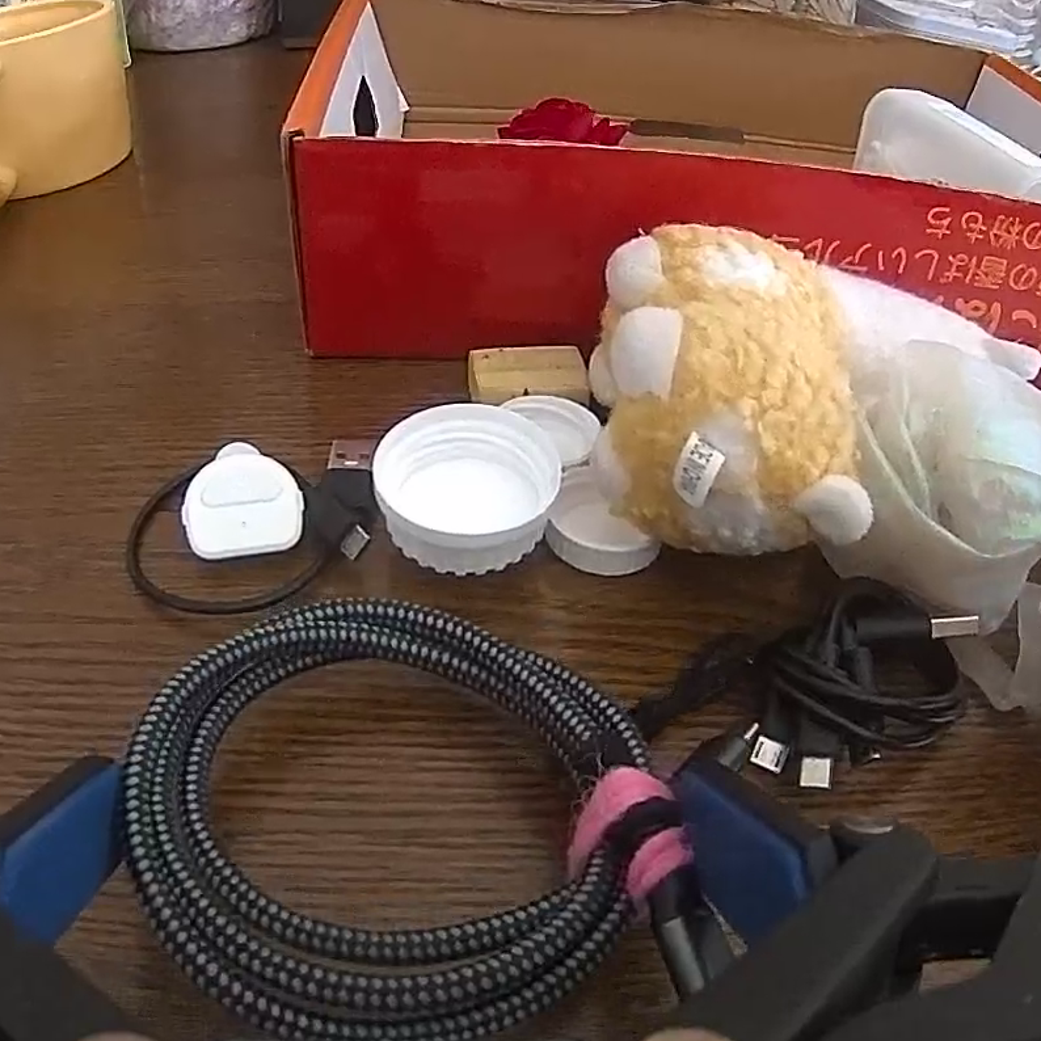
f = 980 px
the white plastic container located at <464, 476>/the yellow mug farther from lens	the yellow mug
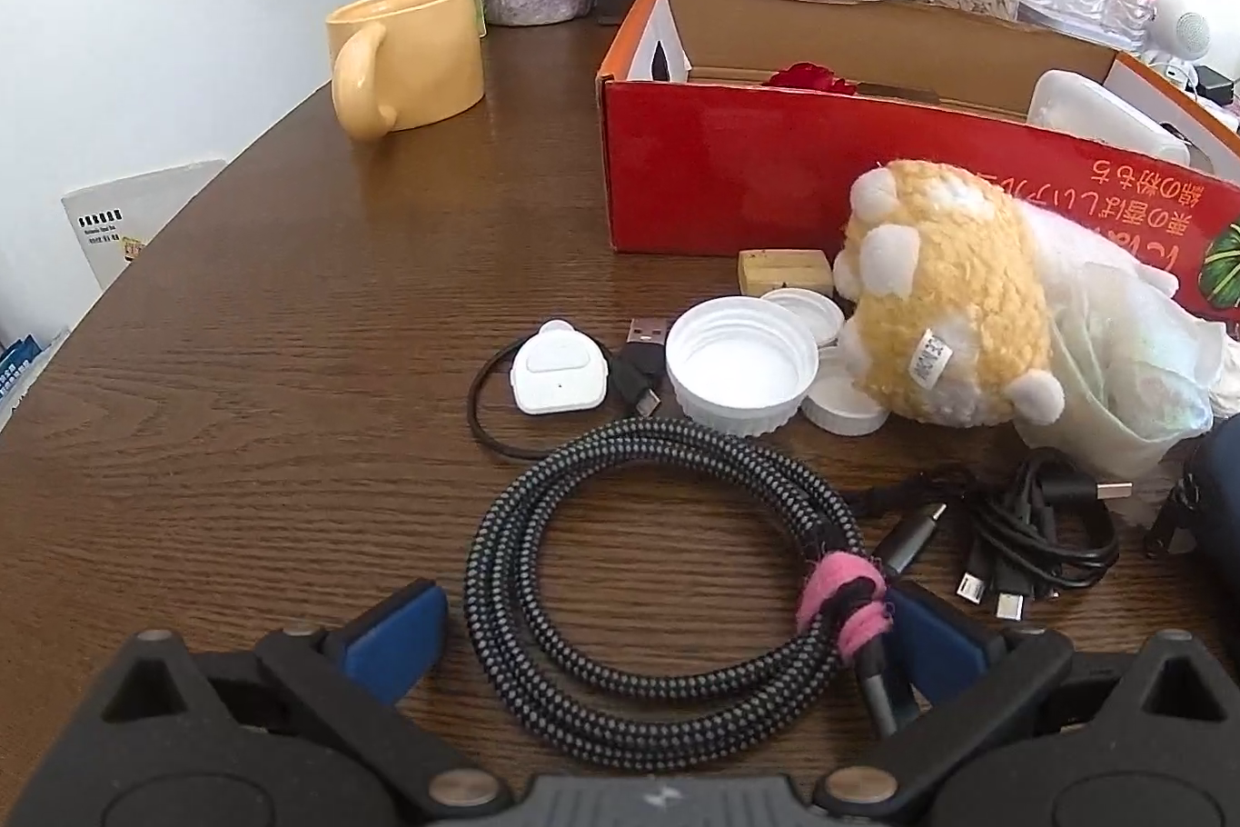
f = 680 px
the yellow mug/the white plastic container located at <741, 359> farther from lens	the yellow mug
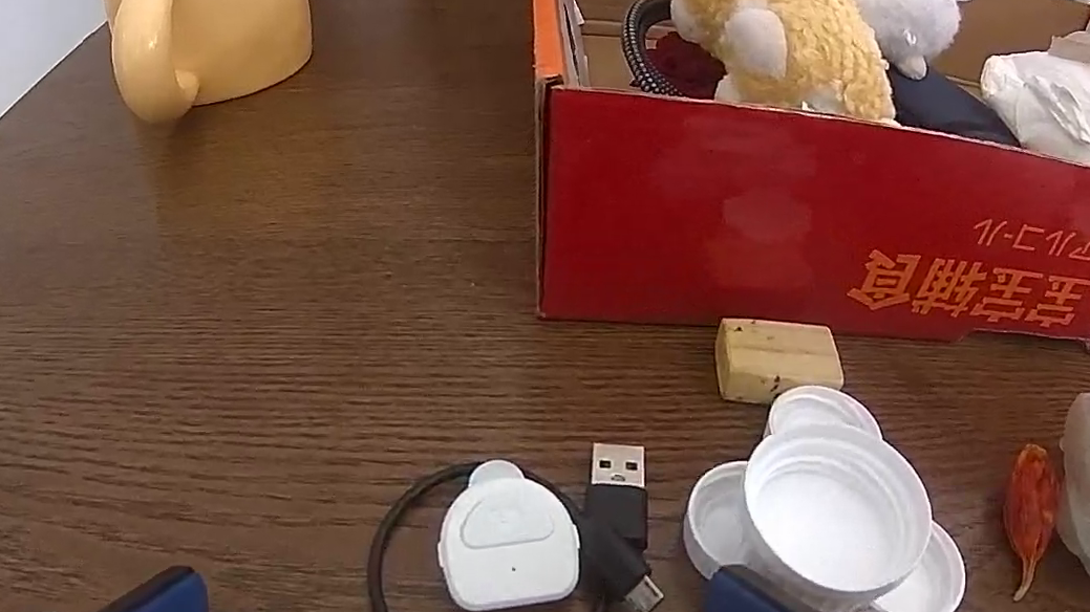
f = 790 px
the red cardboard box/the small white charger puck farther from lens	the red cardboard box
